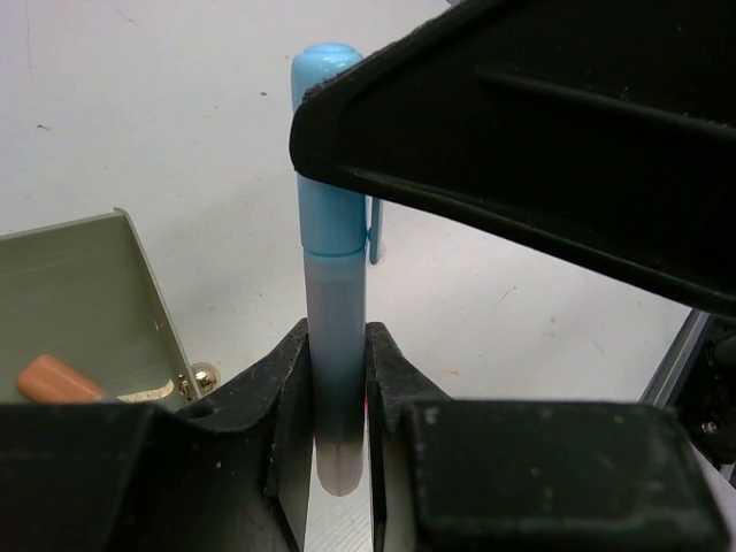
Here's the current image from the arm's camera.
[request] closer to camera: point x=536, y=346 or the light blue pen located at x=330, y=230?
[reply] The nearer one is the light blue pen located at x=330, y=230.
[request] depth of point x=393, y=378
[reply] The camera is 9.4 cm from point x=393, y=378.
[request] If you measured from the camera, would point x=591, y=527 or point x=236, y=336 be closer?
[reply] Point x=591, y=527 is closer to the camera.
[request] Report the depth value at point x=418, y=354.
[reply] Estimated at 38.0 cm.
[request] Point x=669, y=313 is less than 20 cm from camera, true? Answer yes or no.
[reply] no
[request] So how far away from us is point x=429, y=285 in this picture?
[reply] Approximately 41.7 cm.
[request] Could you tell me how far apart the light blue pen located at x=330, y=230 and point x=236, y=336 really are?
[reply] ~26.9 cm
